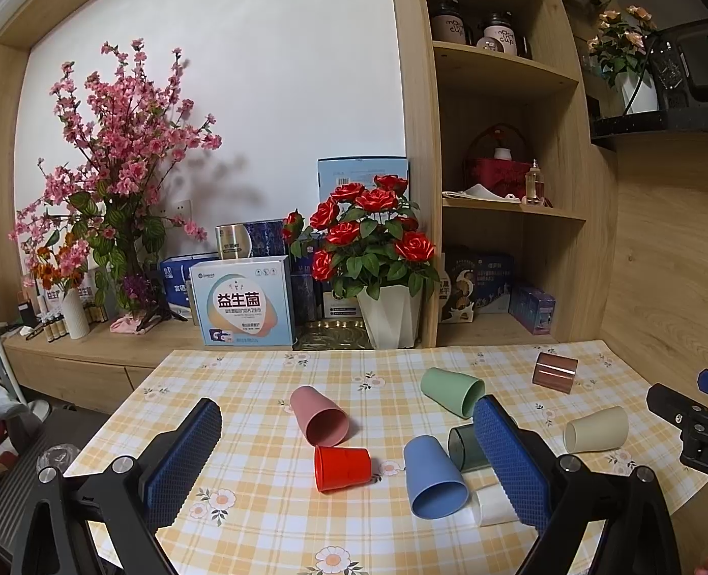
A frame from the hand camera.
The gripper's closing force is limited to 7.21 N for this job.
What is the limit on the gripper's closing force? The closing force is limited to 7.21 N.
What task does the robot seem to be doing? It seems to be about to pick up or sort the cups lying on the table.
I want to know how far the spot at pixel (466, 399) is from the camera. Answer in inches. around 20.1 inches
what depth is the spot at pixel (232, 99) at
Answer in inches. around 35.3 inches
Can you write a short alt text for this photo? Two black robot grippers with blue pads reach over a table scattered with colourful cups, with flowers and shelves behind.
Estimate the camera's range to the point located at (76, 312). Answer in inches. around 33.9 inches
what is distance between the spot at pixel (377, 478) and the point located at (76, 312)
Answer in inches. around 48.7 inches
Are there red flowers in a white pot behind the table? Yes, a white pot of red flowers stands behind the table.
